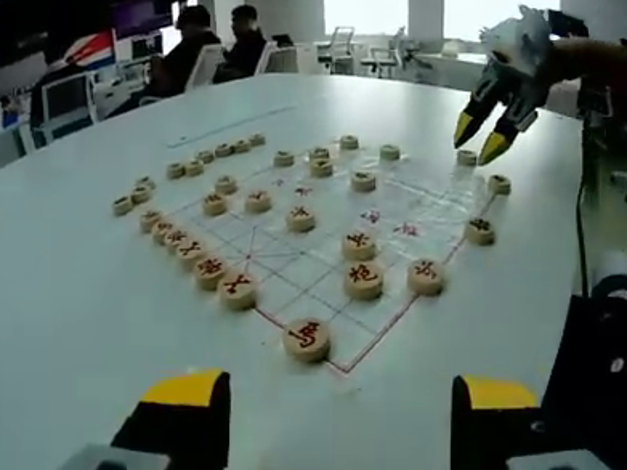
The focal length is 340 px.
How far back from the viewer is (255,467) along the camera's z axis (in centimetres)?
12.8

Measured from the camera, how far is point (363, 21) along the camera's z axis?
440.1cm

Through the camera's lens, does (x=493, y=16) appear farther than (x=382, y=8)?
No

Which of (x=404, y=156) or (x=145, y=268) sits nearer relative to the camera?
(x=145, y=268)

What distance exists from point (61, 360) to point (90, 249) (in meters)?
0.141

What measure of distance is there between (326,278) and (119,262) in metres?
0.185

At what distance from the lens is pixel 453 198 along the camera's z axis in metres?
0.318

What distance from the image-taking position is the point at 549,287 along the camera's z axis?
201mm

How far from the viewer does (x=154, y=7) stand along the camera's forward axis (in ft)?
7.675

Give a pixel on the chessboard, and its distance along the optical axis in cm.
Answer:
(323,230), 28.7 cm

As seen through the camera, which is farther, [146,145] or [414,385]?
[146,145]

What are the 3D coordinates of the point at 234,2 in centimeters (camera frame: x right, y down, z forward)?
(-152.5, -427.6, 505.5)

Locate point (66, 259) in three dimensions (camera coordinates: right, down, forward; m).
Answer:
(-0.251, 0.026, 0.275)

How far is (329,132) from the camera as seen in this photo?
0.518 metres

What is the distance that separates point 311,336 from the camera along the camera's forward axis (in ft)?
0.589

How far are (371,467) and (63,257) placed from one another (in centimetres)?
33.0

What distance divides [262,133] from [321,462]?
452mm

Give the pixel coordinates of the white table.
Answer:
(34, 324)

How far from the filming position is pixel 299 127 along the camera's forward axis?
1.791ft
